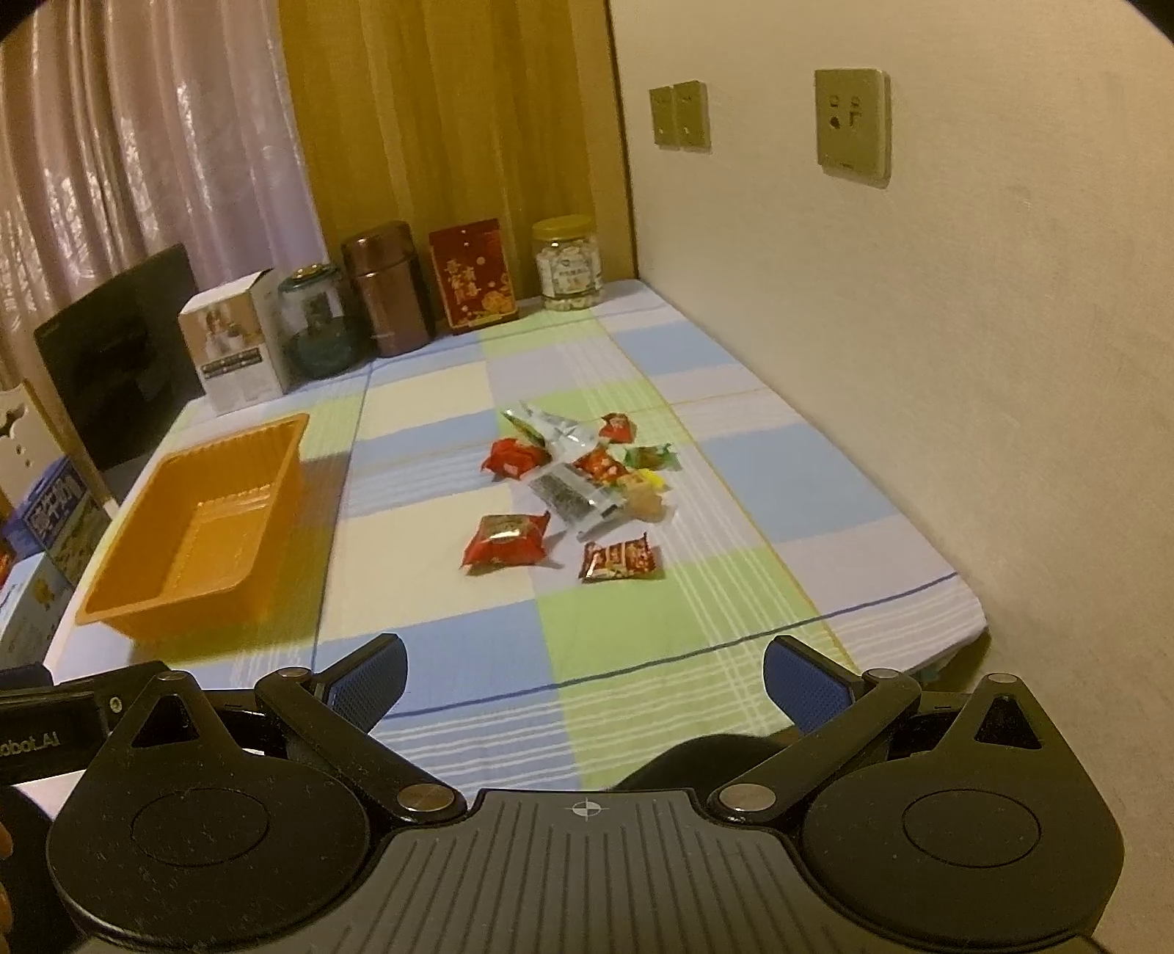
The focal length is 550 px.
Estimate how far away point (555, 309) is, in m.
0.821
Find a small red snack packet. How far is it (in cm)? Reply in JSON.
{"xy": [507, 538], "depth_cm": 39.9}
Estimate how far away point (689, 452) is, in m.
0.497
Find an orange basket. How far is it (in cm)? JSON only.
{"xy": [193, 558], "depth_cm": 46.9}
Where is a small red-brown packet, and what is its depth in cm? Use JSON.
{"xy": [621, 561], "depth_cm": 38.9}
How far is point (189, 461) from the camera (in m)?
0.520
